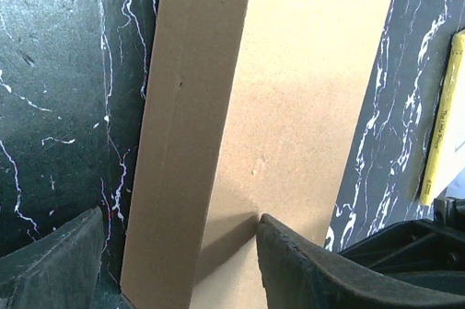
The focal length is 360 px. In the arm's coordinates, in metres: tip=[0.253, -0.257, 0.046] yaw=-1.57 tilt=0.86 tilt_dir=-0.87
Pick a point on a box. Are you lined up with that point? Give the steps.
Box: at (261, 67)
Going straight down, the gripper lands at: (177, 221)
Offset right in the picture: about 0.019 m
Offset up in the picture: about 0.062 m
Picture right, in the arm's axes = (cos(yaw), sin(yaw)) = (cos(-1.57), sin(-1.57)) = (0.001, -1.000)
Picture up, in the arm's axes = (-sin(yaw), cos(yaw)) = (1.000, 0.001)
Move = offset right * picture right + offset up * picture up = 0.019 * (0.001, -1.000) + 0.062 * (1.000, 0.001) = (0.062, -0.019) m
Goal = tip + move = (0.253, -0.257) + (0.062, -0.019) = (0.315, -0.276) m
Distance to move = sqrt(0.062^2 + (-0.019)^2) = 0.065 m
Lined up (within 0.02 m)? 0.065 >= 0.02, so no
